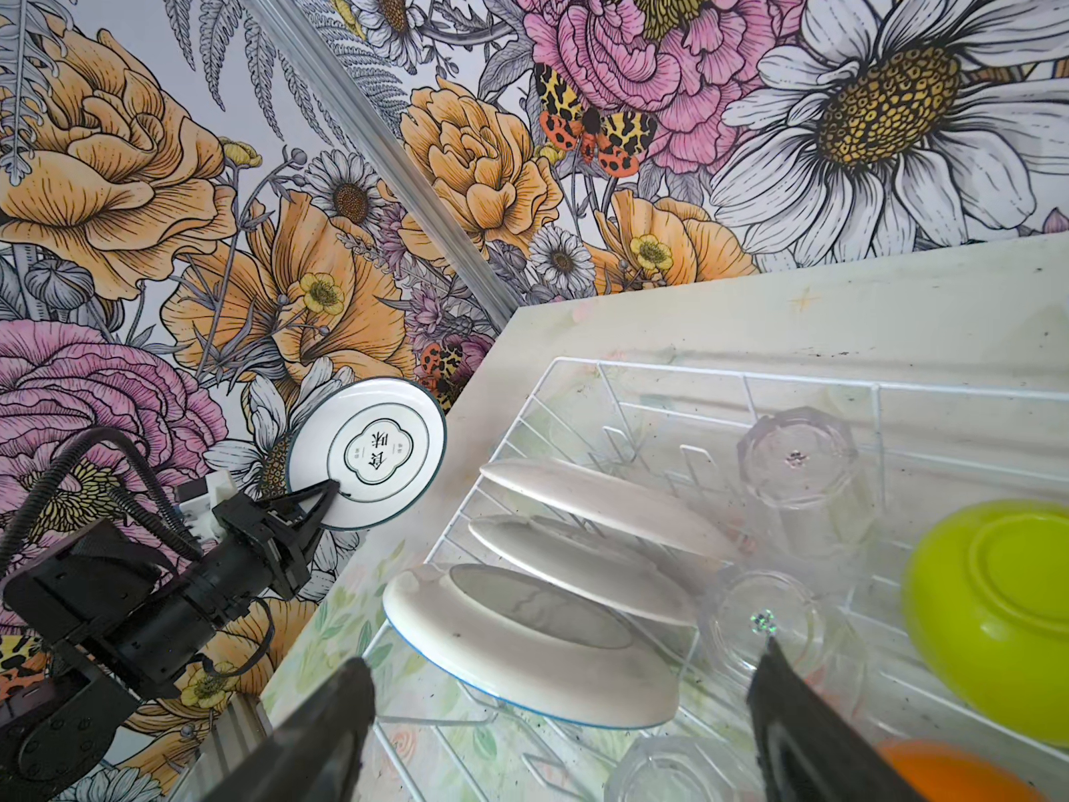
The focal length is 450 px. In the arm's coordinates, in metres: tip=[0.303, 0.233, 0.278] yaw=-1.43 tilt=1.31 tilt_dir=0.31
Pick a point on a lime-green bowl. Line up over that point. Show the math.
Lime-green bowl: pixel (1055, 619)
Where the gripper would land: below the image
Offset right in the image ≈ 0.137 m
Offset up in the image ≈ 0.048 m
Image right, in the arm's axes = (cos(yaw), sin(yaw)) = (cos(-1.43), sin(-1.43)) = (0.140, -0.990)
Image up, in the arm's axes = (-sin(yaw), cos(yaw)) = (0.990, 0.140)
Move = offset right × image right + offset up × image up = 0.137 × (0.140, -0.990) + 0.048 × (0.990, 0.140) = (0.067, -0.129) m
New position = tip + move = (0.303, 0.233) + (0.067, -0.129) = (0.370, 0.104) m
Length of the move = √(0.067² + (-0.129)²) = 0.145 m
Lined up already (within 0.02 m)? 0.145 ≥ 0.02, so no
